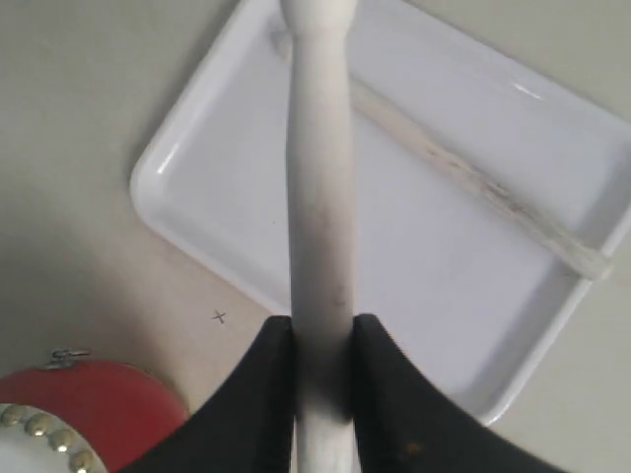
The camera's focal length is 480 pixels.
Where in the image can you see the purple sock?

Not visible.

